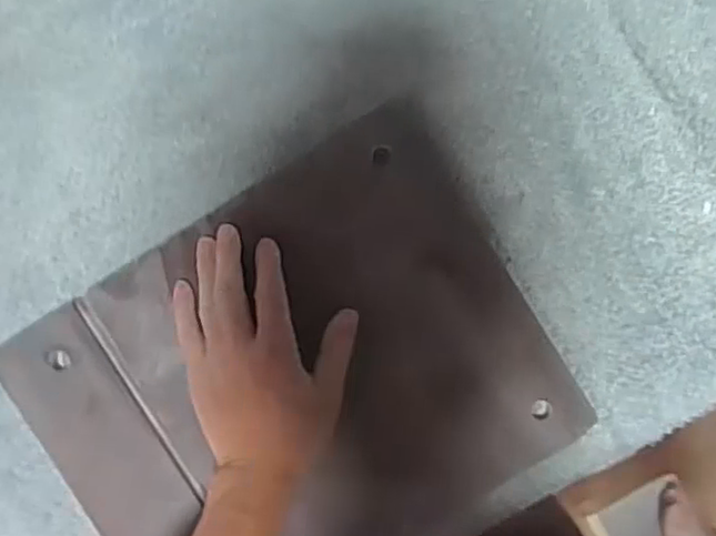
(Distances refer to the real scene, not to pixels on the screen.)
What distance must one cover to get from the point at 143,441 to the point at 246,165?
225 mm

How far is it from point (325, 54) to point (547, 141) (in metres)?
0.179

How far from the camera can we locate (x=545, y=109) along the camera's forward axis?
546 mm

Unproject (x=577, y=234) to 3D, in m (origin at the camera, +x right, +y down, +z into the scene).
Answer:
(0.167, -0.025, 0.550)

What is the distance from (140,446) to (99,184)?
0.673 feet

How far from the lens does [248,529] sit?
44.6cm

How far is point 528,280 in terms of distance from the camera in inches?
21.75

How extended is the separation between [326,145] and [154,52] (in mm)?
150

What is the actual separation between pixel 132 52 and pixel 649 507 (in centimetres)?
51.5

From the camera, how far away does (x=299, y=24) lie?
1.822 ft

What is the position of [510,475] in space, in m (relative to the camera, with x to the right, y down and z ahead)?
(0.114, 0.156, 0.533)

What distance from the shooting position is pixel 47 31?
56.0cm

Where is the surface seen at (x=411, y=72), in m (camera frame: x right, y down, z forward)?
(0.040, -0.145, 0.548)

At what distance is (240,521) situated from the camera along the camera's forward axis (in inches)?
17.57

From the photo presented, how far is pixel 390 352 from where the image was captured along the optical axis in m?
0.526

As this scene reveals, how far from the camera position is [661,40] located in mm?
542

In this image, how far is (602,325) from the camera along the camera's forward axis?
1.801 feet

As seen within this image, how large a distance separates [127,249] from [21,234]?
0.274 ft
